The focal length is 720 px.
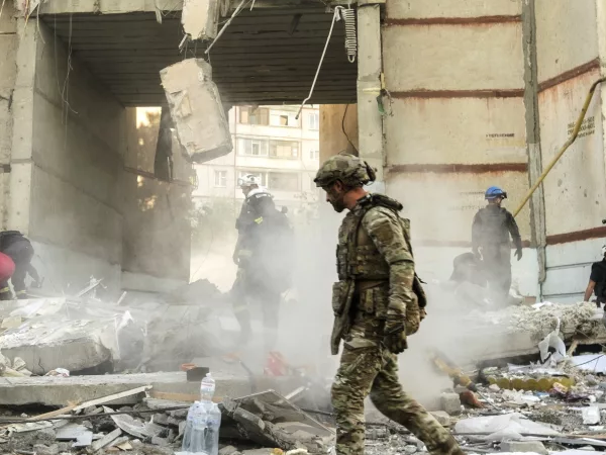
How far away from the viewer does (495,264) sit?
9187mm

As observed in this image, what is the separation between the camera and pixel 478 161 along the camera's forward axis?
35.0ft

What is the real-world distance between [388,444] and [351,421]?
1.37m

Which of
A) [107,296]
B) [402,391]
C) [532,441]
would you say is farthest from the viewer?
[107,296]

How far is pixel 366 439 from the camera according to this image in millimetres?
4872

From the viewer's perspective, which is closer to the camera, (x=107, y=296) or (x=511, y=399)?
(x=511, y=399)

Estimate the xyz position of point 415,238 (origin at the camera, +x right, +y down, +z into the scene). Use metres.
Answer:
(1.60, 0.15, 10.50)

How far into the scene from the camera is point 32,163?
991cm

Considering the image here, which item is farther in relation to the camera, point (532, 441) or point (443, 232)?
point (443, 232)

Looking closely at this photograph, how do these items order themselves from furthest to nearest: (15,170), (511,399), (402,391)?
(15,170) → (511,399) → (402,391)

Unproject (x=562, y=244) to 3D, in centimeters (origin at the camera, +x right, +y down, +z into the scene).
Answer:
(358, 23, 1039)

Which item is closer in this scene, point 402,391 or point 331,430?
point 402,391

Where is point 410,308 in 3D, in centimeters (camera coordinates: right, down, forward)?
(53, 40, 363)

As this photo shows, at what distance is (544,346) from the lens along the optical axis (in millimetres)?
8146

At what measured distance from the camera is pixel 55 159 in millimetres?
10781

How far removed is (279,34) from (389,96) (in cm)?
194

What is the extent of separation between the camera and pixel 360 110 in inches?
400

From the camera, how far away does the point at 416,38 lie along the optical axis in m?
10.8

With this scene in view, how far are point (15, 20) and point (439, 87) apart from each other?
21.6 ft

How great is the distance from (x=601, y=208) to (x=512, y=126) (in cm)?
173

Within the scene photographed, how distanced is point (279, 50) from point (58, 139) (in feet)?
12.4

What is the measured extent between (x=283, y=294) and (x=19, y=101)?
4.89 metres

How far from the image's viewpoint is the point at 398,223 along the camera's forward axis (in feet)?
12.3
